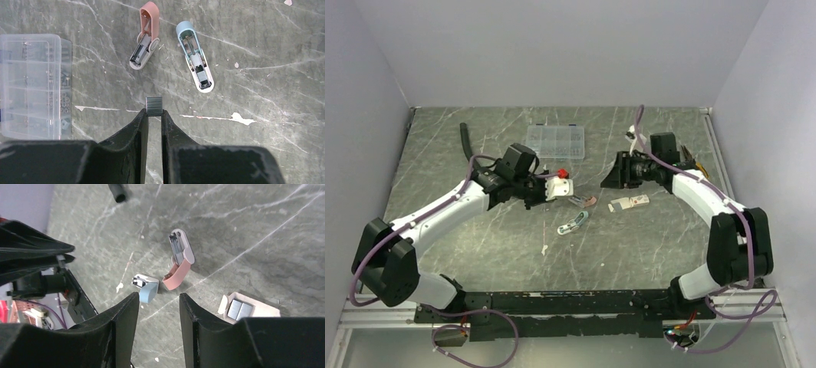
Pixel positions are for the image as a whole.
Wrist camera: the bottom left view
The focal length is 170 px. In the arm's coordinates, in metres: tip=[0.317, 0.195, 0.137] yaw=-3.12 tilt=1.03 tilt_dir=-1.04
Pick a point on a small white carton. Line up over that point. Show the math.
Small white carton: at (245, 308)
Spot straight below the gripper: (215, 286)
Offset right in the image: about 0.043 m
Offset up in the image: about -0.026 m
Image right, in the arm's axes = (cos(yaw), sin(yaw)) = (cos(-3.12), sin(-3.12)) = (-1.000, -0.022)
Image up, in the arm's axes = (-sin(yaw), cos(yaw)) = (0.022, -1.000)
Move = offset right * image right + offset up * image up = 0.043 * (-1.000, -0.022) + (-0.026) * (0.022, -1.000) = (-0.044, 0.025) m
New position = tip + move = (0.317, 0.195) + (-0.044, 0.025) = (0.273, 0.220) m
Length of the move = sqrt((-0.044)^2 + 0.025^2) = 0.051 m
Lined up before moving (within 0.02 m)? 0.051 >= 0.02, so no
